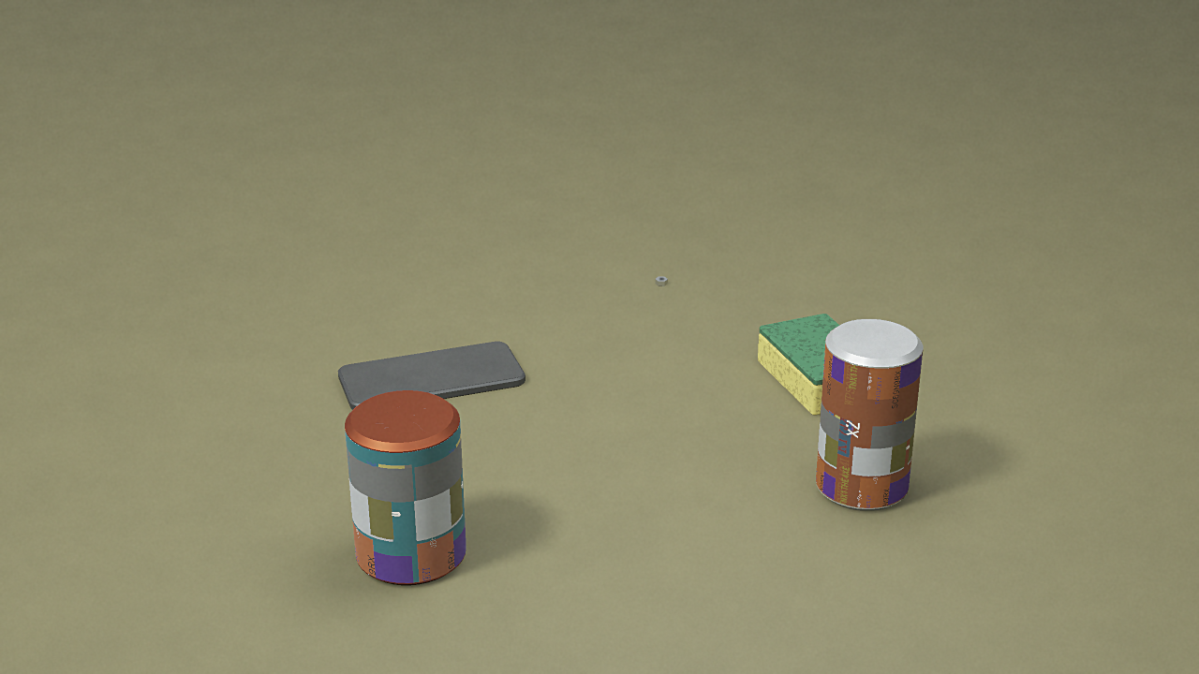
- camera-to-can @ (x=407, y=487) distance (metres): 1.05
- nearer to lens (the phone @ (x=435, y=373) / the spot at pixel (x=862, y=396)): spot at pixel (x=862, y=396)
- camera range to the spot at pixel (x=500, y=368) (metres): 1.33
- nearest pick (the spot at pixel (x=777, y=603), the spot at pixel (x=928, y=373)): spot at pixel (x=777, y=603)
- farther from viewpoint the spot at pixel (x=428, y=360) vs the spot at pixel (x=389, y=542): spot at pixel (x=428, y=360)
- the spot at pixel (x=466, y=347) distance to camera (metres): 1.36
